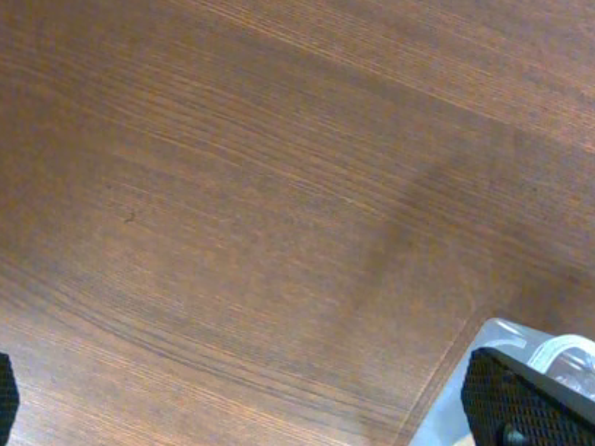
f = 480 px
I need to know if pixel (260, 223) is closer than 0.7 metres to the camera.
Yes
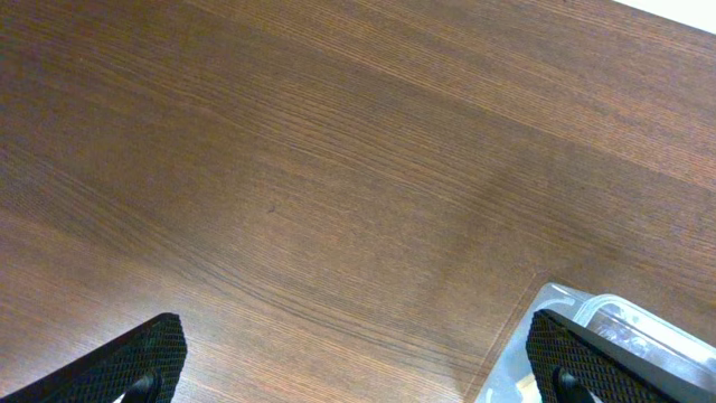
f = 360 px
I need to know if pixel (633, 272) is closer than 0.78 metres to the camera.
Yes
